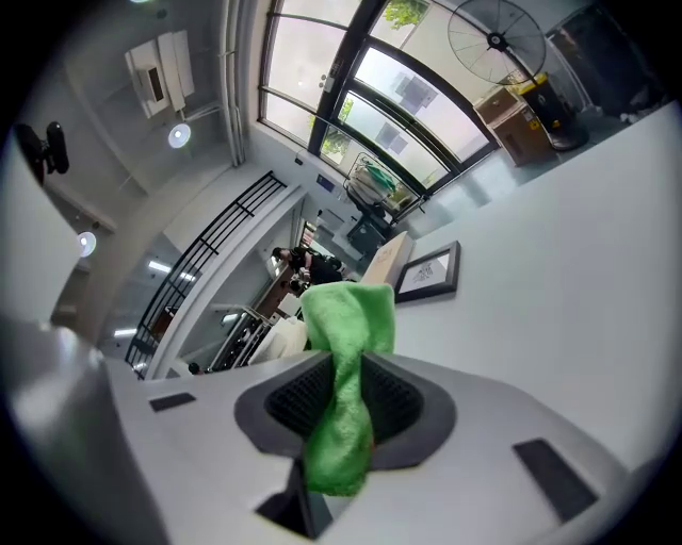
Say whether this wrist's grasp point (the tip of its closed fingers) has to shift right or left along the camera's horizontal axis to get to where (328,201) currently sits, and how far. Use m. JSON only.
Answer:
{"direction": "left", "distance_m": 0.488}

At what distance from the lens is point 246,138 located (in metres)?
3.23

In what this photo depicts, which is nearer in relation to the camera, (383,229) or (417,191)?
(417,191)

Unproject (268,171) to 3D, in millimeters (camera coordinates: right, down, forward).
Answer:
(-2342, -2895, 3992)

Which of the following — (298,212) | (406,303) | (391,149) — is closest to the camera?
(406,303)

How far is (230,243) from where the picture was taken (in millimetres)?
3030

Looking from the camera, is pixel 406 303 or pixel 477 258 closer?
pixel 477 258

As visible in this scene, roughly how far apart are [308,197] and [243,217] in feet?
5.92

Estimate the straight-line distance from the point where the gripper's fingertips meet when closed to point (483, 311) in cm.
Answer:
18.7

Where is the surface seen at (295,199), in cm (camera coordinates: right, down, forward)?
(-136.3, -185.5, 388.4)

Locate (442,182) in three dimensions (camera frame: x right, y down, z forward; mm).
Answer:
(1701, -1585, 2434)

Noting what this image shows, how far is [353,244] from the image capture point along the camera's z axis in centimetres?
411.3

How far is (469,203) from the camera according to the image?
1599 mm

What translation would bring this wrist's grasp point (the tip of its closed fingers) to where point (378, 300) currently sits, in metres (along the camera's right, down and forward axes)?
(0.031, -0.030, 0.014)

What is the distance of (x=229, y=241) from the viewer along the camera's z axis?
330.9 centimetres

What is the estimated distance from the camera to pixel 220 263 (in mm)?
2872

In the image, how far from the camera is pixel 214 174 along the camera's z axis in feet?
10.90

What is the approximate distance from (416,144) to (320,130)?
6.294ft

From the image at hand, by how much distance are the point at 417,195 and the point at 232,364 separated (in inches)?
211.17

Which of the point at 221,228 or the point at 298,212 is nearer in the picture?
the point at 221,228

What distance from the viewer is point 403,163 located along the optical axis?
8.377 feet

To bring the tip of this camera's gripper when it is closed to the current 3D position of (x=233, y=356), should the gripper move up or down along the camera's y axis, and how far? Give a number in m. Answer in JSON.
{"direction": "down", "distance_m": 1.880}

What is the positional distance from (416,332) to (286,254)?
248.7 centimetres

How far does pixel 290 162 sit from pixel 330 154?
42.61 inches

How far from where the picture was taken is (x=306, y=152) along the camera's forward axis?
123.92 inches

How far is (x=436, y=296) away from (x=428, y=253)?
12.0 centimetres

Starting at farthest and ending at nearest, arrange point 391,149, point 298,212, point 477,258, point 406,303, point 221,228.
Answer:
point 298,212 → point 221,228 → point 391,149 → point 406,303 → point 477,258
